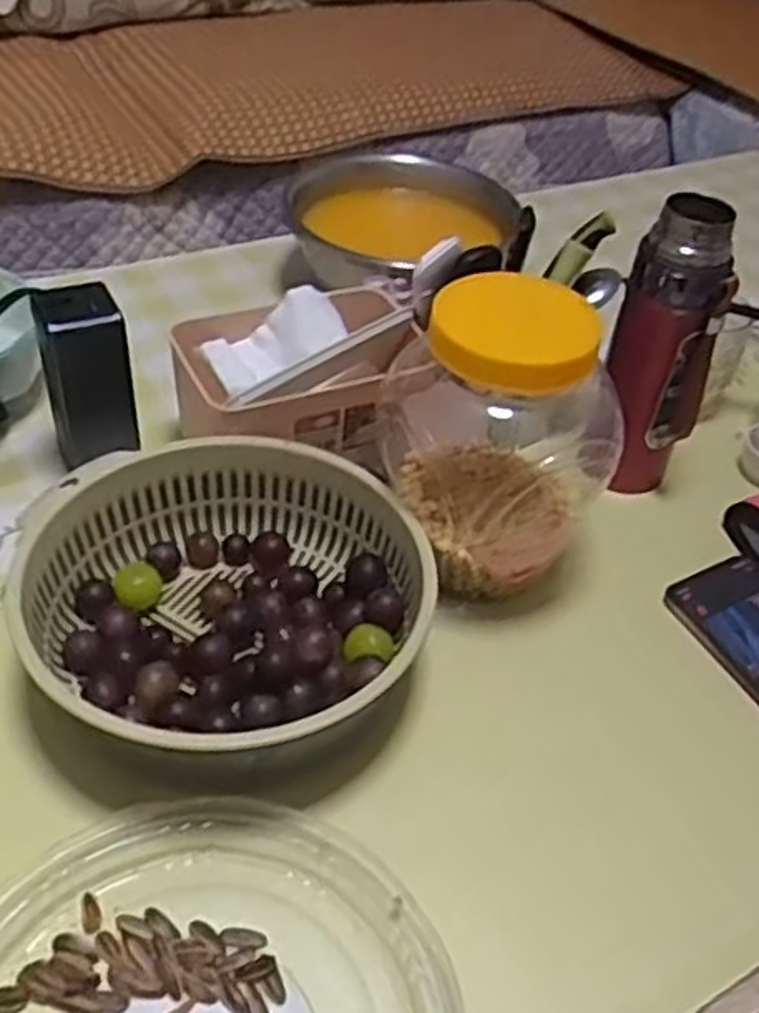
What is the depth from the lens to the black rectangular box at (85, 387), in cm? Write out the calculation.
Edge pixels: (72, 285), (104, 455)
Actual size parallel to the image plane: about 11.5 cm
Size in pixels = sqrt((104 - 72)^2 + (455 - 285)^2) = 173 px
Focal length: about 950 px
Depth = focal length * actual size / size in pixels = 950 * 11.5 / 173 = 63.2 cm
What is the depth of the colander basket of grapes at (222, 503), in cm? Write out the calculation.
Edge pixels: (6, 602), (438, 602)
Actual size parallel to the image plane: about 25.4 cm
Size in pixels = 438 - 6 = 432 px
Depth = focal length * actual size / size in pixels = 950 * 25.4 / 432 = 55.9 cm
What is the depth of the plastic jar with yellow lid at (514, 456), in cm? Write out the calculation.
Edge pixels: (496, 271), (496, 600)
Actual size parallel to the image plane: about 20.3 cm
Size in pixels = 600 - 271 = 329 px
Depth = focal length * actual size / size in pixels = 950 * 20.3 / 329 = 58.6 cm
